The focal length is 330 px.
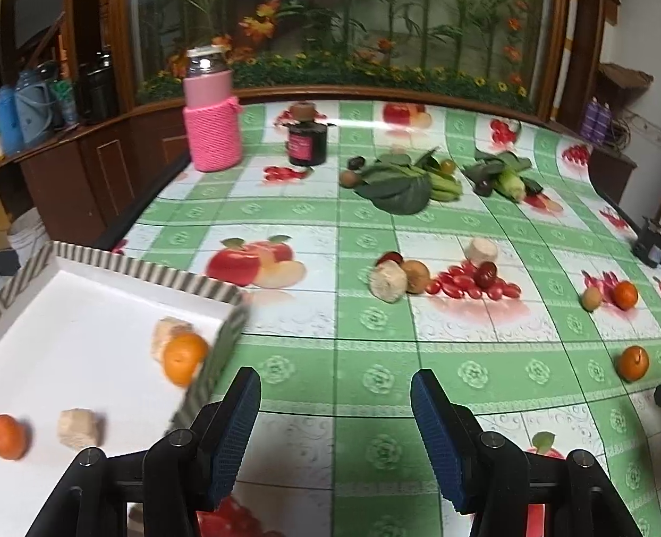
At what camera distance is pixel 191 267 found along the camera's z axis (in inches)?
11.18

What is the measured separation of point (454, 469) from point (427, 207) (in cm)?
34.3

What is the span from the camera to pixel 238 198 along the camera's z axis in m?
0.38

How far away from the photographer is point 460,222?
35.5cm

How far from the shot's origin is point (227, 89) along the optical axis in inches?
15.28

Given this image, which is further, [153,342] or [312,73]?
[312,73]

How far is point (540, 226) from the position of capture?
36.9cm

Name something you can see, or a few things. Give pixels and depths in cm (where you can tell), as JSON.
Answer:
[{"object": "white tray", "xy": [45, 323]}, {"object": "pale chunk", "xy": [80, 428], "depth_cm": 12.8}, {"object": "lone orange", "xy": [633, 363]}]

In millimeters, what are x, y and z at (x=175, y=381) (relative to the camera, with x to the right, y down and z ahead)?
(-93, 66, 172)

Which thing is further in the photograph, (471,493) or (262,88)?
(262,88)

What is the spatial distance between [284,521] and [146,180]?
4.964ft

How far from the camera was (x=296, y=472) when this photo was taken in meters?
0.15

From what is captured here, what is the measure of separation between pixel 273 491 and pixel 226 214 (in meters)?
0.29

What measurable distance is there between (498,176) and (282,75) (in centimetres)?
103.2

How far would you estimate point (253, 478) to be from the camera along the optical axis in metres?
0.15

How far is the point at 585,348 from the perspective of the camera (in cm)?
21.9

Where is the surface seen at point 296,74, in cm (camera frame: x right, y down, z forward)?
(-13.5, -77.1, 112.7)

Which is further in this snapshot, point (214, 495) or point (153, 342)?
point (153, 342)
